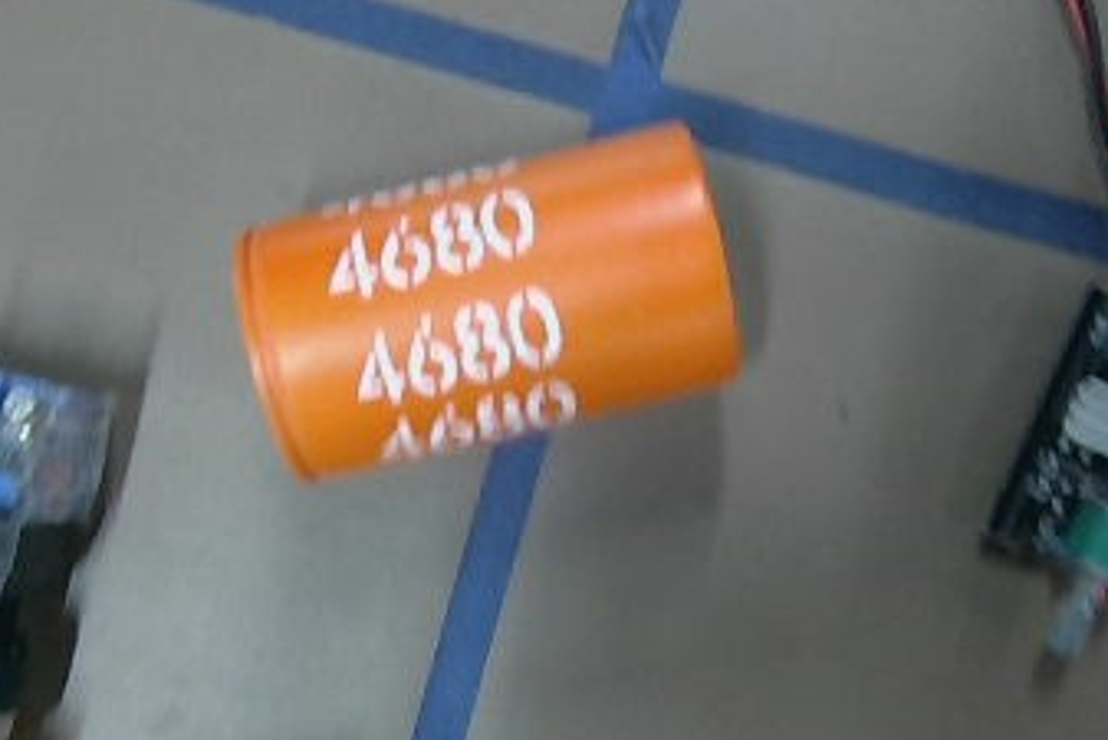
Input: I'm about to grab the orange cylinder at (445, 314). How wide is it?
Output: 45 millimetres
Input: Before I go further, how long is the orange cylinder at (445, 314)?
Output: 79 millimetres
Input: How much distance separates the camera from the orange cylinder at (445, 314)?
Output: 249 millimetres
